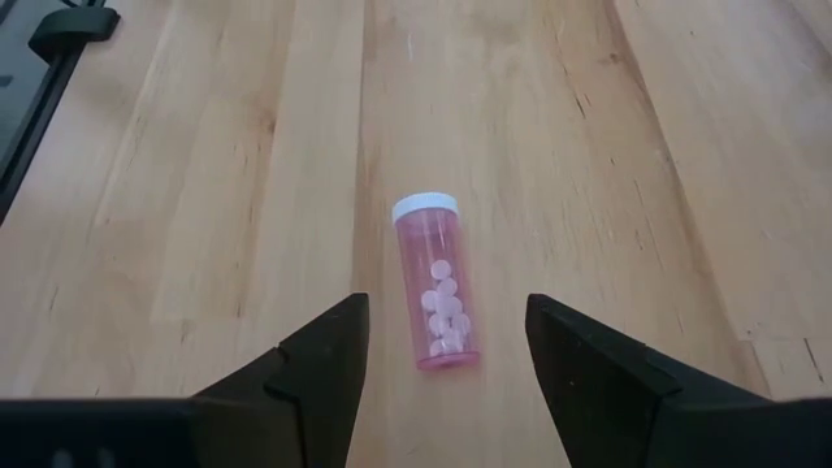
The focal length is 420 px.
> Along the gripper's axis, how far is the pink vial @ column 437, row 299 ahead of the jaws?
About 47 millimetres
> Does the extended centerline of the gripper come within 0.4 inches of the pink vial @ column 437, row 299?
No
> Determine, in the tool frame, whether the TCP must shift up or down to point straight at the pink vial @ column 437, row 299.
Down
